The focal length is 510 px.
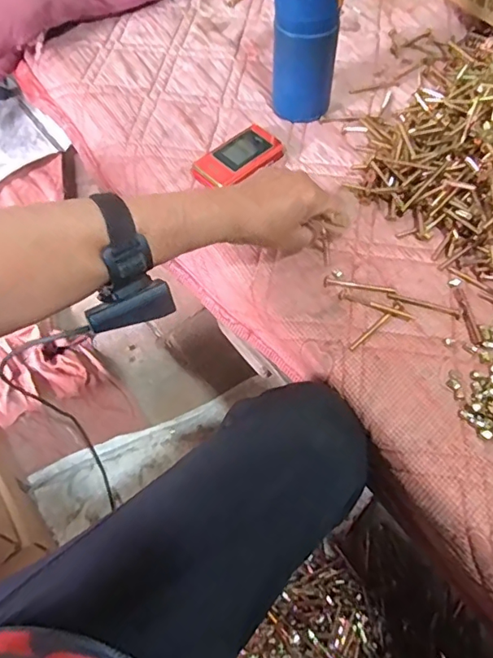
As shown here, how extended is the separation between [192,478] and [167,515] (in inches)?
1.29

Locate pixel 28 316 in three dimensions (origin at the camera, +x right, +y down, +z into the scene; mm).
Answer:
(-150, -9, 350)

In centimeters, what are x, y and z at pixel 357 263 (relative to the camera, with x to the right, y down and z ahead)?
(11.4, -6.9, 51.7)

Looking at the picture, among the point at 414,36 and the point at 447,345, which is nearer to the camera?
the point at 447,345

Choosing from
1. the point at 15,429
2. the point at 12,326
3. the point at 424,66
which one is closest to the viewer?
the point at 12,326

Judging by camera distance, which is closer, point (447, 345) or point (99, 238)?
point (99, 238)

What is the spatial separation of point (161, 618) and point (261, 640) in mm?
451

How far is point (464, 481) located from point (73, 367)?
76.2cm

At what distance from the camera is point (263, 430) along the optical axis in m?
0.419

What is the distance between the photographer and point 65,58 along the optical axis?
69.8cm

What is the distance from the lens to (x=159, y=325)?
1.052 m

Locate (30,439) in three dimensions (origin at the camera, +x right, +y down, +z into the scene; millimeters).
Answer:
(-389, 196, 938)

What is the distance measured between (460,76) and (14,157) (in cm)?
103.4

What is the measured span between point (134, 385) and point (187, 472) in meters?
0.566

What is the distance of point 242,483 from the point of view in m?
0.407

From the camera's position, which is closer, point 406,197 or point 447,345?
point 447,345

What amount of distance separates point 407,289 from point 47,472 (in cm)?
69.3

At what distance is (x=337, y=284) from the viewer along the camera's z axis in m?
0.504

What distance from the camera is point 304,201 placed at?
446 mm

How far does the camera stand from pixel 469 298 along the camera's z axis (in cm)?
49.1

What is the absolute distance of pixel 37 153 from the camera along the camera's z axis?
1.213m

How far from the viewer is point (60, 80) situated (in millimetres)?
683

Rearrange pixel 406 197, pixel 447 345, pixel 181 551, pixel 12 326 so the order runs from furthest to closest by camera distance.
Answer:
pixel 406 197 → pixel 447 345 → pixel 181 551 → pixel 12 326
